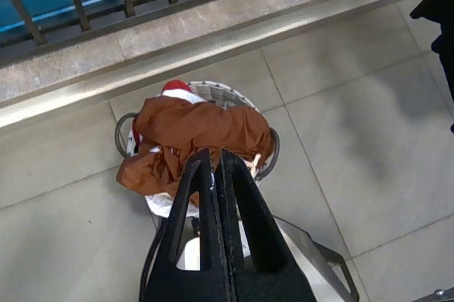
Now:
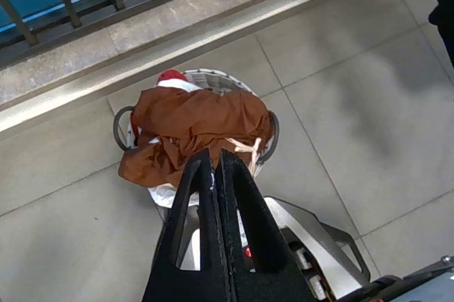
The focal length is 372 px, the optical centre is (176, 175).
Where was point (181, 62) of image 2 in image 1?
[185, 72]
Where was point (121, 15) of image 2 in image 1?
[131, 21]
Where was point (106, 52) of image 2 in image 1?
[113, 57]
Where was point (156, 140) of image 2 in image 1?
[157, 149]
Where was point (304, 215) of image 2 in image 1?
[297, 233]
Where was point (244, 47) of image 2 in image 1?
[249, 61]
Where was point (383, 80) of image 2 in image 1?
[383, 104]
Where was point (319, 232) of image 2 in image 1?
[311, 251]
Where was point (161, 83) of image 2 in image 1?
[165, 92]
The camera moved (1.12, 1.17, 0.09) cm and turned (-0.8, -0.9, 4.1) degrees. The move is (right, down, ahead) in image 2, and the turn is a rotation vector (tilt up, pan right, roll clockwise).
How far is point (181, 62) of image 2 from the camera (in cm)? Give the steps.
Same point in image 1: (185, 72)
Lens distortion: small
Corrected for the turn = (185, 72) rotated by (0.8, 0.9, -4.1) degrees = (183, 66)
Disparity in y = 66 − 62 = 4 px, too small to triangulate
Depth ≈ 136.0 cm
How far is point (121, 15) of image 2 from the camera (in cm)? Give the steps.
Same point in image 1: (131, 21)
Lens distortion: small
Corrected for the turn = (131, 21) rotated by (0.8, 0.9, -4.1) degrees = (126, 19)
Disparity in x = 126 − 121 = 5 px, too small to triangulate
Depth ≈ 107.7 cm
